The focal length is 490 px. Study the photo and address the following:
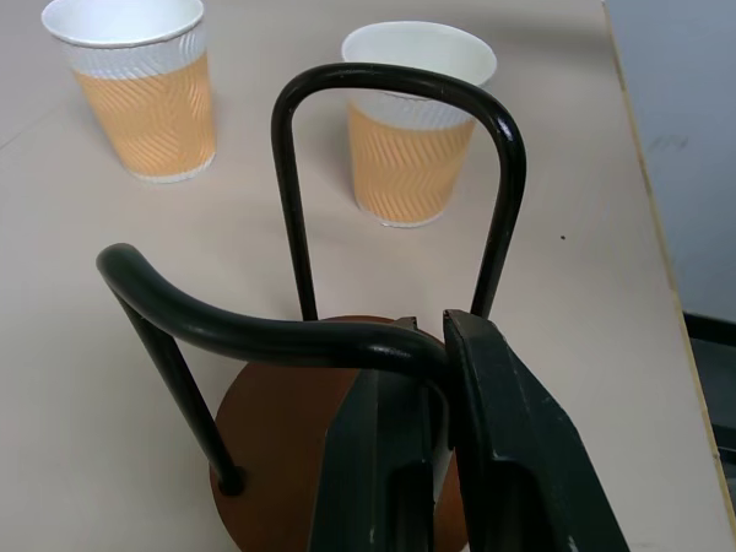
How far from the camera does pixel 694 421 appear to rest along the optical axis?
0.669 feet

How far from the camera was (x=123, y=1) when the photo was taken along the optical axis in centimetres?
25.5

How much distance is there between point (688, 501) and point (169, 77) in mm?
298

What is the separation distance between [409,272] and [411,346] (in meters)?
0.17

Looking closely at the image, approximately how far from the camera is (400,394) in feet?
0.23

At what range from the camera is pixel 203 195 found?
0.27 metres

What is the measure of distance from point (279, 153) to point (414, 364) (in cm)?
8.3

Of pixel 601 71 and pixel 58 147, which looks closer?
pixel 58 147

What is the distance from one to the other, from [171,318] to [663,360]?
0.23 metres

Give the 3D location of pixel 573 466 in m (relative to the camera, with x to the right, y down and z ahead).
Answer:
(0.026, 0.025, 0.062)

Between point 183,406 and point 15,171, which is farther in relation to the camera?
point 15,171

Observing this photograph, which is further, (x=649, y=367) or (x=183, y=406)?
(x=649, y=367)

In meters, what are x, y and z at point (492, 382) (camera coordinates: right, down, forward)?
(0.018, 0.015, 0.070)

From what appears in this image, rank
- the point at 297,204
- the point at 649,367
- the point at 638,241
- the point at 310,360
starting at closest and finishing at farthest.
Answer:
the point at 310,360 → the point at 297,204 → the point at 649,367 → the point at 638,241

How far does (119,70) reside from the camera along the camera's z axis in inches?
9.05

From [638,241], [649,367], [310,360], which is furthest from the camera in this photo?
[638,241]

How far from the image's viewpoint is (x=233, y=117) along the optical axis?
0.31m

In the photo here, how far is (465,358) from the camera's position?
0.243ft

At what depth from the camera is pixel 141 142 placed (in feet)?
0.86

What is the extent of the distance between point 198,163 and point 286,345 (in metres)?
0.24

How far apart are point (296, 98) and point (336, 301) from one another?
0.390 ft

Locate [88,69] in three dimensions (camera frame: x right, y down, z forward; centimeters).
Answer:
(-13.3, -9.9, 22.8)

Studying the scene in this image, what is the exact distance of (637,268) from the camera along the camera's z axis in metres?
0.26
